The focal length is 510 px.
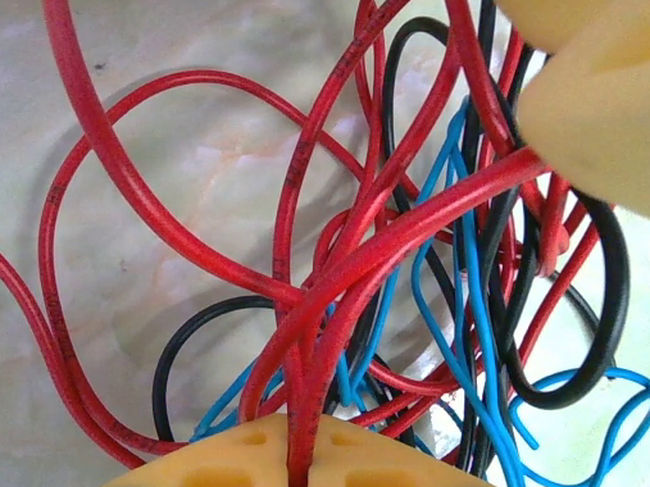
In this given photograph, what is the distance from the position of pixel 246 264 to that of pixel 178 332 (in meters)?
0.025

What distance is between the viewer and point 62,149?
124mm

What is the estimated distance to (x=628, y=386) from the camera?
16.7cm

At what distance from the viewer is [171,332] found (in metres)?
0.126

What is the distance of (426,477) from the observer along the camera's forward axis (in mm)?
68

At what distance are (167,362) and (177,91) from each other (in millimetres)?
72

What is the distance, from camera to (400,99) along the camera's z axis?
0.506ft

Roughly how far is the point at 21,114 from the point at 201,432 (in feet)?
0.299

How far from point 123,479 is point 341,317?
0.121 ft

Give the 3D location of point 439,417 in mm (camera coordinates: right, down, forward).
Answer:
(33, 50, 146)

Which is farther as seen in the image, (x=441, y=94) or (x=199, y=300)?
(x=199, y=300)

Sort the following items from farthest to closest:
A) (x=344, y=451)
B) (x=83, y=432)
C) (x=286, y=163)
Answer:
(x=286, y=163)
(x=83, y=432)
(x=344, y=451)

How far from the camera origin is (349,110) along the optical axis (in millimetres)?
149

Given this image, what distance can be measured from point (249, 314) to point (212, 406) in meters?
0.025

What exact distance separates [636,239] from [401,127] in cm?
9.0

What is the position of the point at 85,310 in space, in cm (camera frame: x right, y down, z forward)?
(-5.9, 1.7, 12.1)

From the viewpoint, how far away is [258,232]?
13.6 cm

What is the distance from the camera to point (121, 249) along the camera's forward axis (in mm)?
125

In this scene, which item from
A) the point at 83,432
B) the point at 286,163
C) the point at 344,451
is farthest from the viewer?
the point at 286,163

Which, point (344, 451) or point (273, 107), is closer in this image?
point (344, 451)

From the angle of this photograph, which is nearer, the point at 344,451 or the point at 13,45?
the point at 344,451

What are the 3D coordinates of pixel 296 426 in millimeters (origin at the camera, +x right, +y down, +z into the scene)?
(-4, 25, 69)

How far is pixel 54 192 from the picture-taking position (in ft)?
0.392
